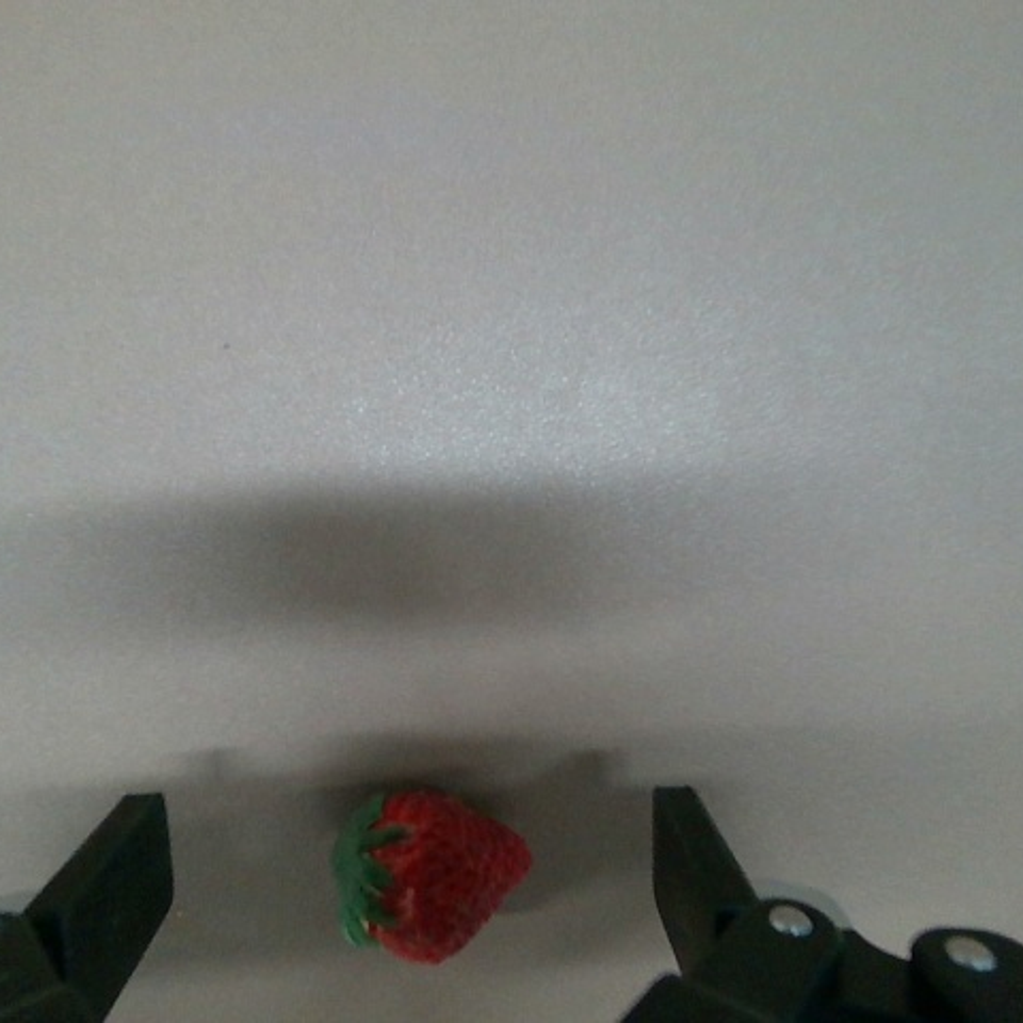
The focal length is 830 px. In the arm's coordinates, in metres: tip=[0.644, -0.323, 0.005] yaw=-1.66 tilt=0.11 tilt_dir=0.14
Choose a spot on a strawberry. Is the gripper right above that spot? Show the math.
Strawberry: at (427, 868)
Going straight down, the gripper lands at: (413, 815)
Error right in the picture ~ 0.003 m
Error up in the picture ~ -0.008 m
Picture right, in the arm's axes = (cos(yaw), sin(yaw)) = (cos(-1.66), sin(-1.66)) = (-0.089, -0.996)
Picture up, in the arm's axes = (-sin(yaw), cos(yaw)) = (0.996, -0.089)
Move = error right * picture right + error up * picture up = 0.003 * (-0.089, -0.996) + (-0.008) * (0.996, -0.089) = (-0.008, -0.002) m
Goal = tip + move = (0.644, -0.323) + (-0.008, -0.002) = (0.636, -0.325) m
Distance to move = sqrt((-0.008)**2 + (-0.002)**2) = 0.008 m
Lined up (within 0.02 m)? 0.008 < 0.02, so yes
